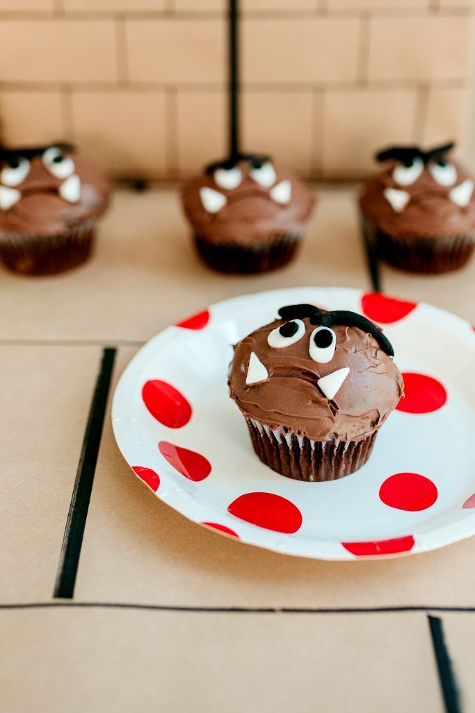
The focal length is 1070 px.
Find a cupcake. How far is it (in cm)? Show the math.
Location: (315, 390)
Endpoints: (306, 480), (322, 310)
Size in the image = √((322 - 306)² + (480 - 310)²) = 171 px
Real size ≈ 6.8 cm
Distance from the camera = focal length · real size / size in the image = 1070 · 6.8 / 171 = 42.5 cm
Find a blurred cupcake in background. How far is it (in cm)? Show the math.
Location: (247, 214)
Endpoints: (183, 207), (307, 219)
Size in the image = √((307 - 183)² + (219 - 207)²) = 125 px
Real size ≈ 6.6 cm
Distance from the camera = focal length · real size / size in the image = 1070 · 6.6 / 125 = 56.5 cm
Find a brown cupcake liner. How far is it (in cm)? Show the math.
Location: (308, 452)
Endpoints: (253, 444), (365, 461)
Size in the image = √((365 - 253)² + (461 - 444)²) = 113 px
Real size ≈ 4.7 cm
Distance from the camera = focal length · real size / size in the image = 1070 · 4.7 / 113 = 44.5 cm
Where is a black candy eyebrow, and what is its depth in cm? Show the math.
Location: (336, 320)
Endpoints: (281, 307), (389, 342)
Size in the image = √((389 - 281)² + (342 - 307)²) = 114 px
Real size ≈ 4.7 cm
Distance from the camera = focal length · real size / size in the image = 1070 · 4.7 / 114 = 44.1 cm
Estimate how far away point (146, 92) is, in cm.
67.4
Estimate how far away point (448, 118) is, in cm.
67.8
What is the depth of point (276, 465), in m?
0.448
